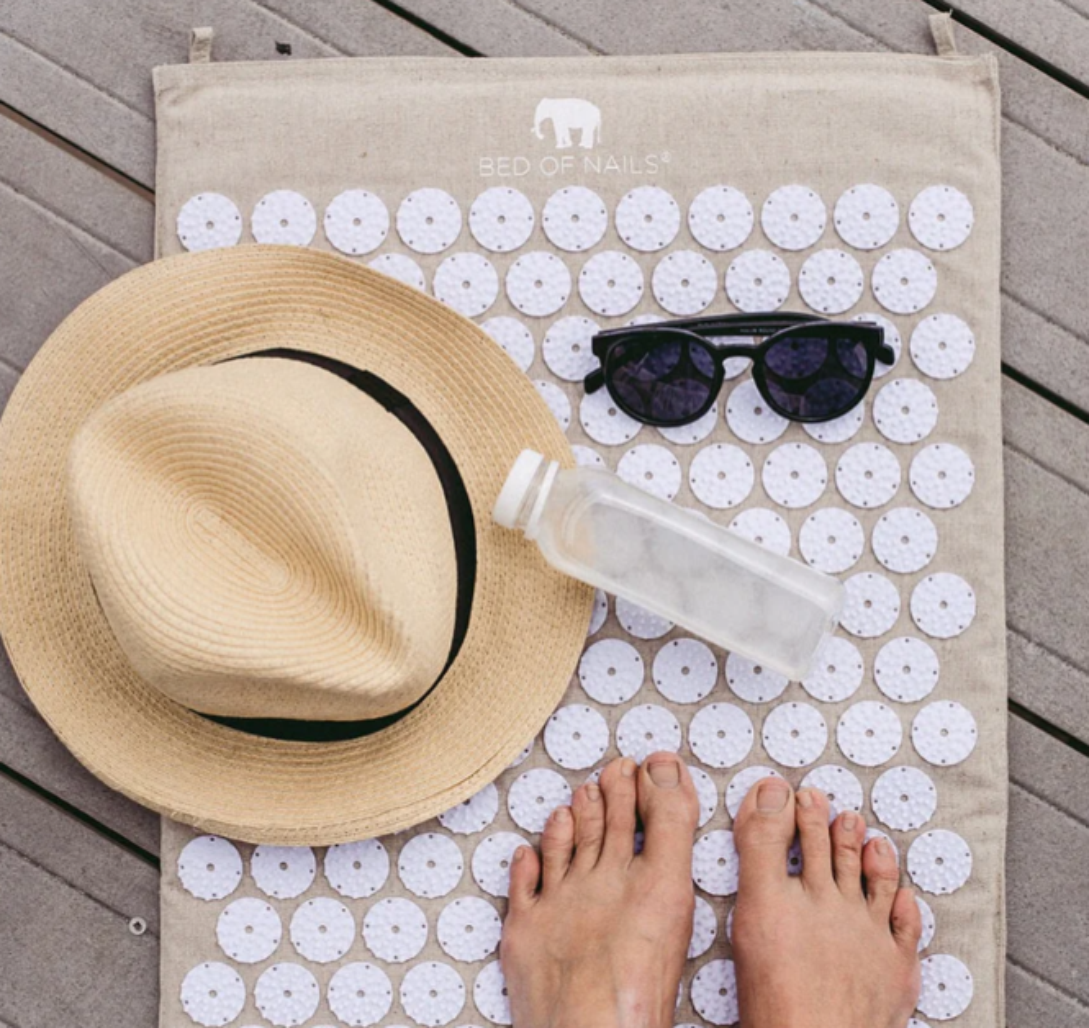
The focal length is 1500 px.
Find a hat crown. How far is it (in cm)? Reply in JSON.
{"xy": [266, 541], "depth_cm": 66.1}
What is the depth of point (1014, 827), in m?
0.786
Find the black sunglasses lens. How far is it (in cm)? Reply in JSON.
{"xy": [816, 375], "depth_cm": 75.3}
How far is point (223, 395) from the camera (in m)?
0.653
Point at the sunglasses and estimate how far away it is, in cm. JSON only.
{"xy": [701, 356], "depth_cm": 75.0}
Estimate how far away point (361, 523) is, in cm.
65.3
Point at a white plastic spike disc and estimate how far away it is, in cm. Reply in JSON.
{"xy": [904, 798], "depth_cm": 77.2}
